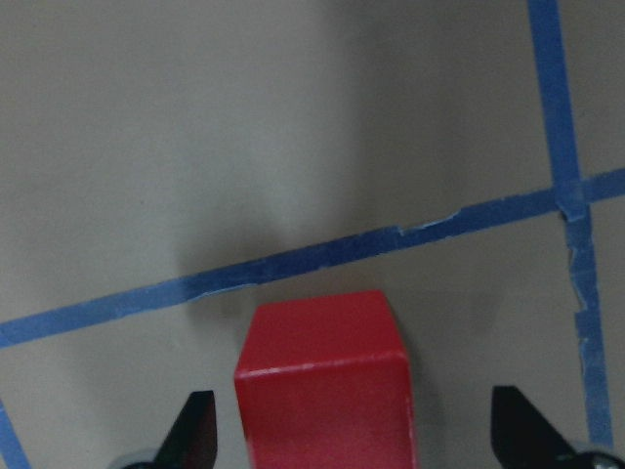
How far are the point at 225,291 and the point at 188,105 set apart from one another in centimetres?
7.4

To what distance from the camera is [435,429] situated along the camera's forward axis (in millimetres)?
202

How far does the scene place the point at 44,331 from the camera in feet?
0.626

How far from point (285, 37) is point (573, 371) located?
17.7 centimetres

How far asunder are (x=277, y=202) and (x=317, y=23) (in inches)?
2.58

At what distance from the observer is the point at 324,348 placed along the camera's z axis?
144 mm

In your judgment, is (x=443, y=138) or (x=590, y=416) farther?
(x=590, y=416)

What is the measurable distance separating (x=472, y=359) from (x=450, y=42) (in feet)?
0.409

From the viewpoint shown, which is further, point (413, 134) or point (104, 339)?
point (104, 339)

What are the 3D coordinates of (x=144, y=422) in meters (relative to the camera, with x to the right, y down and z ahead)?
(-0.078, 0.084, 0.202)

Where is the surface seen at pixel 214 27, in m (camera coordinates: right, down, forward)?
(-0.037, -0.073, 0.161)

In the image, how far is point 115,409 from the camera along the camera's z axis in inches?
7.88

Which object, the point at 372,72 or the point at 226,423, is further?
the point at 226,423

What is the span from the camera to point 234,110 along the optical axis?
169 mm

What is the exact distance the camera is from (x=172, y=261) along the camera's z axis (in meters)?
0.183

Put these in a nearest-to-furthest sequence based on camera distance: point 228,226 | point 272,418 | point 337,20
point 272,418 < point 337,20 < point 228,226

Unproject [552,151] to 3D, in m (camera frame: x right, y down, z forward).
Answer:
(0.086, -0.031, 0.169)

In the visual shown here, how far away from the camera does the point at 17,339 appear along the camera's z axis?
0.192 m

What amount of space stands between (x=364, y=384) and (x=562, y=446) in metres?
0.052

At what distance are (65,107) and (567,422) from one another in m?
0.242

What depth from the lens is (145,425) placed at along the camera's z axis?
7.97 inches

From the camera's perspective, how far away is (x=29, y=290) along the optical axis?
0.614 feet

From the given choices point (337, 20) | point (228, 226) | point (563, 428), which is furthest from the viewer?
point (563, 428)
